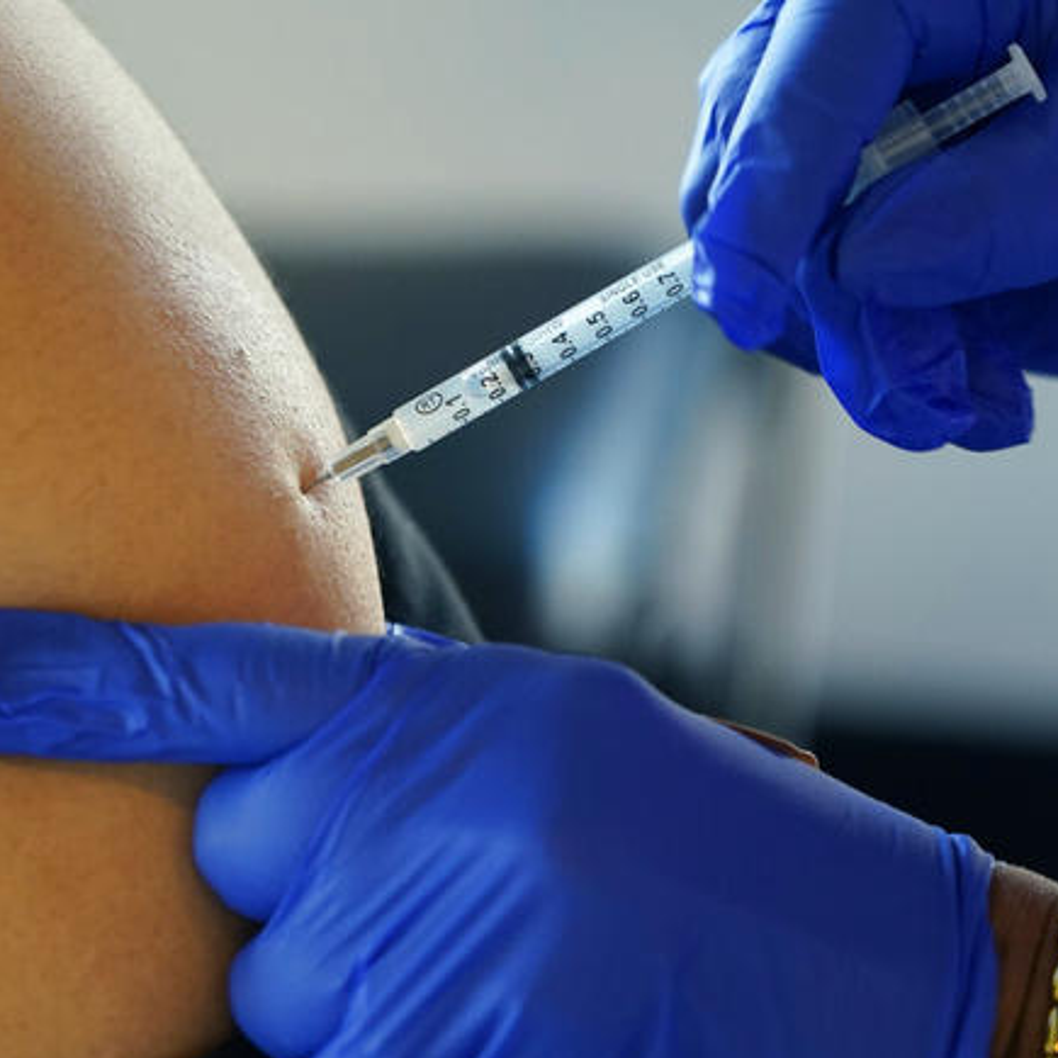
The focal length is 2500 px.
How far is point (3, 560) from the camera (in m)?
0.293
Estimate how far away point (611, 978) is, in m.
0.296
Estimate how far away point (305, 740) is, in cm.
30.4
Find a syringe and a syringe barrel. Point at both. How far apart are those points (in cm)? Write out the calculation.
Syringe: at (650, 285), depth ≈ 34.8 cm
Syringe barrel: at (546, 349), depth ≈ 34.9 cm
Offset in the image plane ≈ 1.7 cm
Depth offset = 34.9 - 34.8 = 0.1 cm
Total distance = sqrt(offset in the image plane^2 + depth offset^2) = sqrt(1.7^2 + 0.1^2) = 1.7 cm
